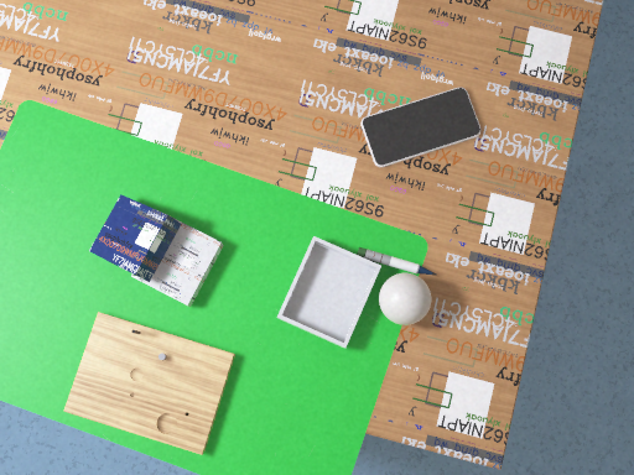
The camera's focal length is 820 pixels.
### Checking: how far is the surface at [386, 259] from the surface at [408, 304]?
roughly 8.6 centimetres

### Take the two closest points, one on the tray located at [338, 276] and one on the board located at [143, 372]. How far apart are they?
roughly 7.2 centimetres

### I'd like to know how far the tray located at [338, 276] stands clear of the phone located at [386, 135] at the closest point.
roughly 12.6 centimetres

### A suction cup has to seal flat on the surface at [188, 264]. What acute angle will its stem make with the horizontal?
roughly 90°

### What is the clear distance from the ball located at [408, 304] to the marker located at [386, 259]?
roughly 1.4 centimetres

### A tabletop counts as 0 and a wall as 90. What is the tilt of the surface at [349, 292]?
roughly 0°

